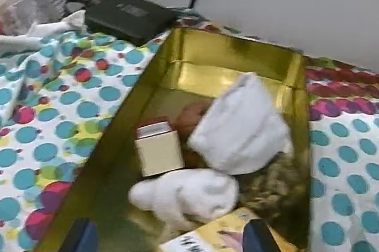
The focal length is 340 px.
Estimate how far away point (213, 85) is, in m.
0.387
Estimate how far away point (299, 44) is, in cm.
47.1
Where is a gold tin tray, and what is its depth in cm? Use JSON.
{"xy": [175, 62], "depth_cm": 40.6}
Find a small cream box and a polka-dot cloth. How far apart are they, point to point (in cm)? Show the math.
Small cream box: at (158, 150), depth ≈ 24.0 cm
Polka-dot cloth: at (368, 250), depth ≈ 23.9 cm
Offset across the image ≈ 19.7 cm
Depth offset = 24.0 − 23.9 = 0.1 cm
Straight-line distance = √(offset across the image² + depth offset²) = √(19.7² + 0.1²) = 19.7 cm
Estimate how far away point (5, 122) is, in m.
0.340
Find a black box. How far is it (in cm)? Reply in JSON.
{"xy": [128, 15], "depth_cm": 46.3}
